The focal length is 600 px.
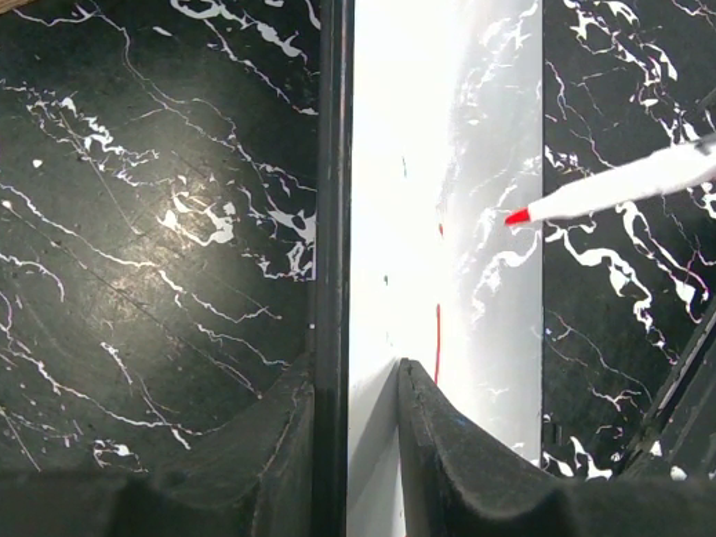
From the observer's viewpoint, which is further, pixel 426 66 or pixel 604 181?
pixel 426 66

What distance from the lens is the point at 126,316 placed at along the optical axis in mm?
329

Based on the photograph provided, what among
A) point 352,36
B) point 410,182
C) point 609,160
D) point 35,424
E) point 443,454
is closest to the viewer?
point 443,454

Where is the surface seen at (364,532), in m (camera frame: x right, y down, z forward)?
(0.001, 0.056, 0.123)

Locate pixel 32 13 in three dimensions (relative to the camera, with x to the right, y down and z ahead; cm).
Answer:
(-17.5, -13.7, 32.7)

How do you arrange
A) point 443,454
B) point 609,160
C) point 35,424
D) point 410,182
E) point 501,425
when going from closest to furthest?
point 443,454, point 410,182, point 501,425, point 35,424, point 609,160

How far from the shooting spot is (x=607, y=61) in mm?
433

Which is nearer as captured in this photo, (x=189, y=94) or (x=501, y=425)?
(x=501, y=425)

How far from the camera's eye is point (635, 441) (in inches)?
16.53

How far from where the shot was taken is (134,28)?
1.121 ft

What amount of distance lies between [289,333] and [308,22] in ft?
0.620

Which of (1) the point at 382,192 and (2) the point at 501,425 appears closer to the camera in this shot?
(1) the point at 382,192

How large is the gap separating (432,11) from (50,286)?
0.825ft

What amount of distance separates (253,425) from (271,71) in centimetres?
30.4

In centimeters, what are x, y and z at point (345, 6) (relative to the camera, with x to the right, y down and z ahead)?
(-0.2, -5.3, 12.3)

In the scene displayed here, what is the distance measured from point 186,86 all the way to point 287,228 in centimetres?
9.9

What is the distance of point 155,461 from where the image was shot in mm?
326

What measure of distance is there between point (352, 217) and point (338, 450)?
0.046 m

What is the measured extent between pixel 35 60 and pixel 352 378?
300 millimetres

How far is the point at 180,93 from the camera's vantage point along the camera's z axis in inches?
13.61

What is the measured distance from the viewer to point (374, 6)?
5.27 inches

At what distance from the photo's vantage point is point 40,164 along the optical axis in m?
0.323

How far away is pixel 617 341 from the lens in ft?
1.377
